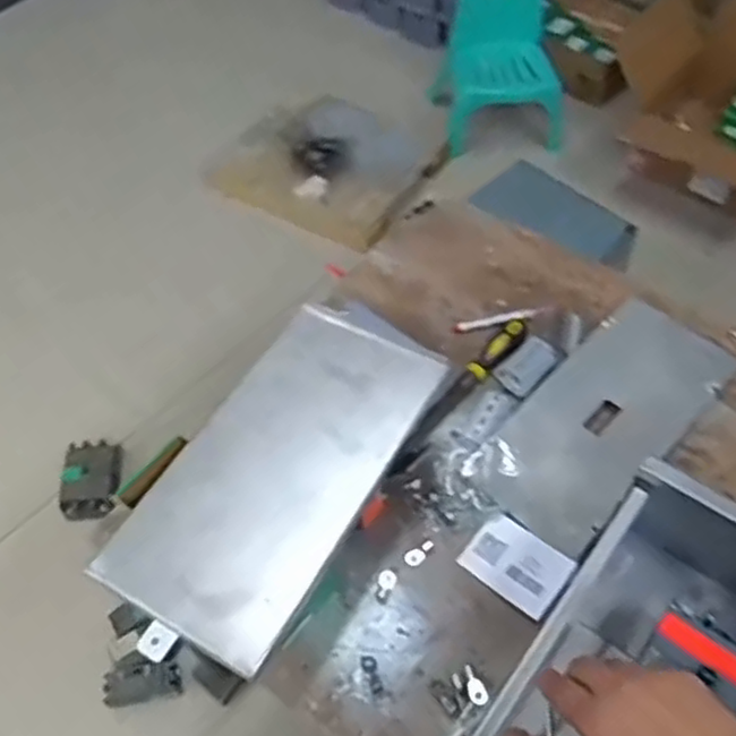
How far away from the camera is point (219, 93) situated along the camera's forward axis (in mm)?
2357

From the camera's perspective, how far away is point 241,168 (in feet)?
6.92

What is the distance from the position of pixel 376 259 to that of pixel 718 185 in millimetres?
1227

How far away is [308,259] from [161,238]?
0.42 metres

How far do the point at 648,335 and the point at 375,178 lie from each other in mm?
1200

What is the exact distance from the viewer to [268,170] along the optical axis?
2.12m

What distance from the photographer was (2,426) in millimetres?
2163

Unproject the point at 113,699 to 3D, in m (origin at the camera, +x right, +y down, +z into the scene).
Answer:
(-0.447, 0.582, 1.358)

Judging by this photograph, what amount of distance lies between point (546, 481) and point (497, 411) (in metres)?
0.11

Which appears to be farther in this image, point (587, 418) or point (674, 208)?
point (674, 208)

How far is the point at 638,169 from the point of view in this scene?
2.09 meters

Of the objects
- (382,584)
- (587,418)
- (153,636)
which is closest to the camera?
(153,636)

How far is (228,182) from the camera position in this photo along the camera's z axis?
6.975 feet

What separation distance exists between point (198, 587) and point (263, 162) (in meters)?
1.58

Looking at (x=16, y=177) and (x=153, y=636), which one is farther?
(x=16, y=177)

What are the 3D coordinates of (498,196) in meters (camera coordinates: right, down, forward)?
(0.319, -0.418, 1.883)

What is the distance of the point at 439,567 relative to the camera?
0.84m

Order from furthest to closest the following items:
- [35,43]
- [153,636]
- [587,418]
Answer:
[35,43], [587,418], [153,636]

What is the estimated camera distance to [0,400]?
216.1cm

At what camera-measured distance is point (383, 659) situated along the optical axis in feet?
2.58

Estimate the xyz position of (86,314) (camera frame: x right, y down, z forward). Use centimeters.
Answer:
(-81.1, -15.5, 222.7)

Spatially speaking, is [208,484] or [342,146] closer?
[208,484]

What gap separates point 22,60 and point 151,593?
1801 millimetres
